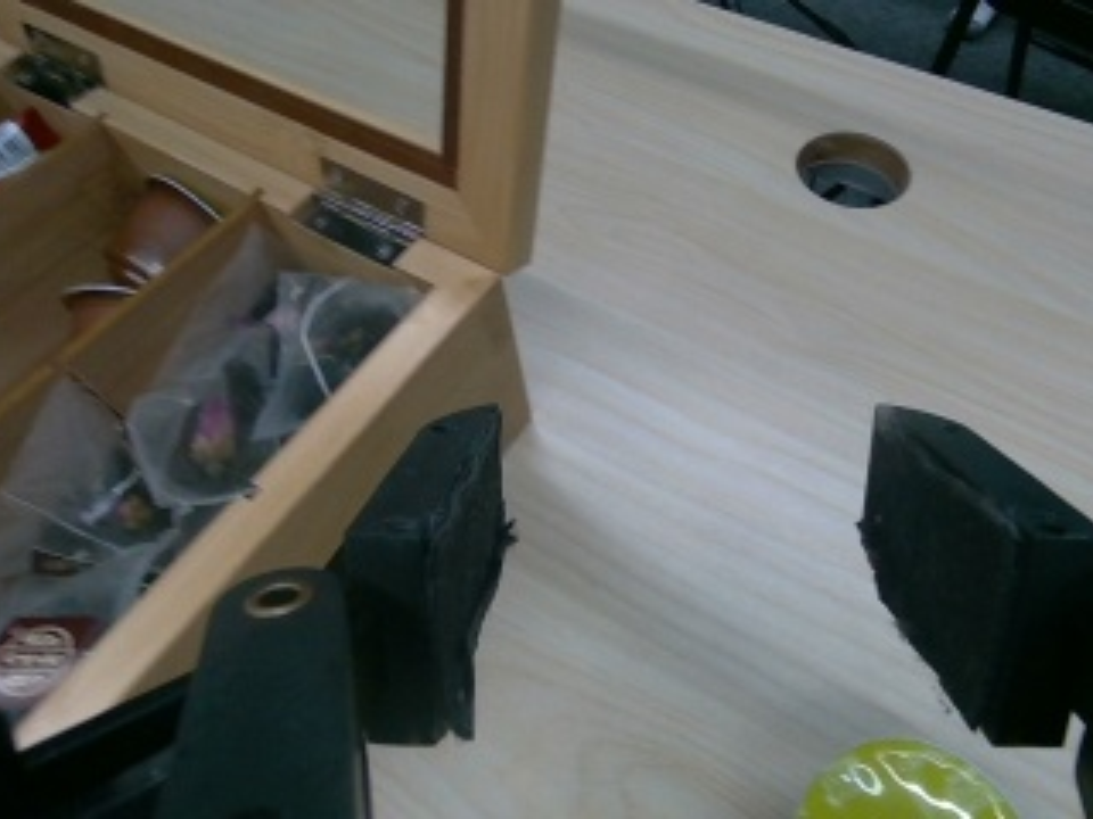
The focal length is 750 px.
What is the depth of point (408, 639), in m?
0.071
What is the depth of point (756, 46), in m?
0.378
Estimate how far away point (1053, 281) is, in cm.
29.2
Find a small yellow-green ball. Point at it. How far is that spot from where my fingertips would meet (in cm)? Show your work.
Where the fingertips would meet: pixel (679, 452), depth ≈ 11.2 cm
Small yellow-green ball: pixel (903, 779), depth ≈ 16.7 cm
Ahead = object depth - fingertip depth = 16.7 - 11.2 = 5.5 cm
Right of the fingertips ≈ 5.5 cm
Down from the fingertips ≈ 7.7 cm
Total distance = √(ahead² + right² + down²) = √(5.5² + 5.5² + 7.7²) = 10.9 cm
